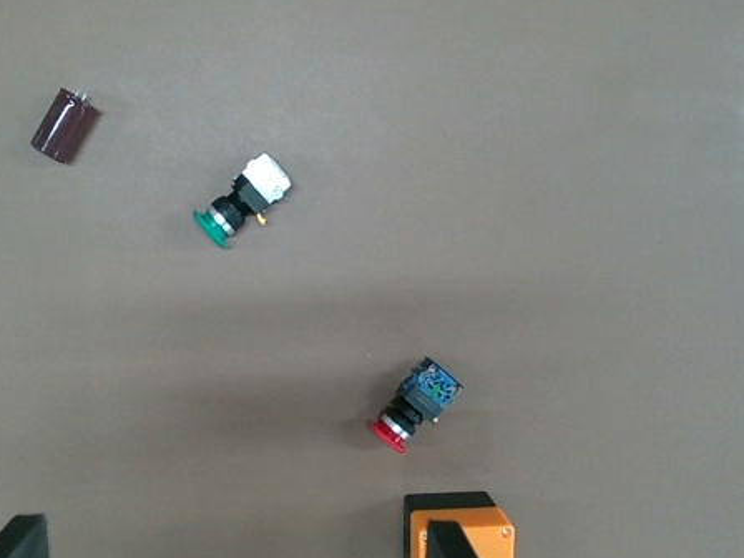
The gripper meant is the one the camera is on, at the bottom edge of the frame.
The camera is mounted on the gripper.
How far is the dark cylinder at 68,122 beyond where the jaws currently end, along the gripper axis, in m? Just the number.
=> 0.350
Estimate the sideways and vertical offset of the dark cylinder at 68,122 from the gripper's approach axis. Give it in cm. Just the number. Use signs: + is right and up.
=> (-15.2, 15.7)
